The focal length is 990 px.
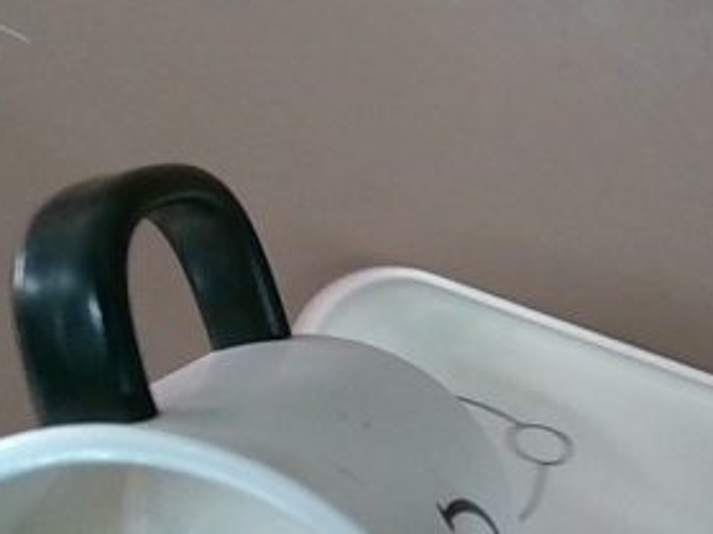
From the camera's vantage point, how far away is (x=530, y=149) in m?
0.29

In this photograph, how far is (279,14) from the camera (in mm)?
310

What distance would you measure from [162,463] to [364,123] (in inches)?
7.44

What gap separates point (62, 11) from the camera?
0.33 meters

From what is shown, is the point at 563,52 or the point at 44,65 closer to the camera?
the point at 563,52

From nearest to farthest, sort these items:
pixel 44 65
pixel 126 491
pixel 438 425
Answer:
pixel 438 425 → pixel 126 491 → pixel 44 65

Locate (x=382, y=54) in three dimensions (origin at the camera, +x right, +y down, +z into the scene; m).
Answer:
(0.009, -0.063, 0.301)

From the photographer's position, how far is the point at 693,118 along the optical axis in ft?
0.91

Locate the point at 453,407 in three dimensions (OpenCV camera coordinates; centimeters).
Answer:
(1.8, 2.6, 18.2)

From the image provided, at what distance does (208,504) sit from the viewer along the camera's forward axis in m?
0.20

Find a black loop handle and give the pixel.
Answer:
(141, 289)

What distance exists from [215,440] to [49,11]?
0.24 m

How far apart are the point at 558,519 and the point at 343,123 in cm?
13.8

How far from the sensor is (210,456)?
129mm

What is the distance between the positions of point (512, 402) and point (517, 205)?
6.0 cm

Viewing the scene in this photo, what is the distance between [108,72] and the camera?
1.075ft

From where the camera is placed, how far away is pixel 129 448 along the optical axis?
131mm
